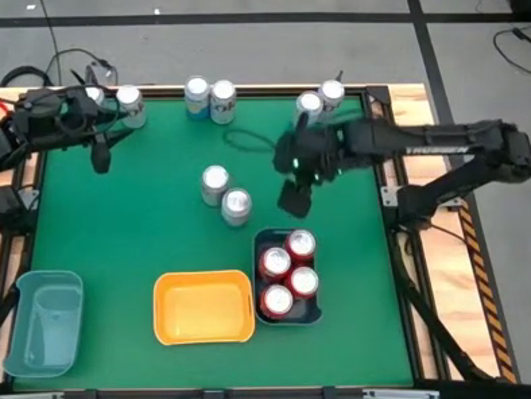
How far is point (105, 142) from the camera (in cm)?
82.9
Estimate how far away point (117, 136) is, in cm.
85.9
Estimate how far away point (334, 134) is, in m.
0.715
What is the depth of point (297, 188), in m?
0.833
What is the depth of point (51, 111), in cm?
73.9
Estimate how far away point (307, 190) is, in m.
0.831
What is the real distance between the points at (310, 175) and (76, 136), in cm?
44.9
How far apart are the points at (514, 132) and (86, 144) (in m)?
0.754
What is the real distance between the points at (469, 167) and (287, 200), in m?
0.326
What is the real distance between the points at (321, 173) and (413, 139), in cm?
16.4
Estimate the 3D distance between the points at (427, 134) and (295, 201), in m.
0.254
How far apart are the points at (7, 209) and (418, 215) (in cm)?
85.5
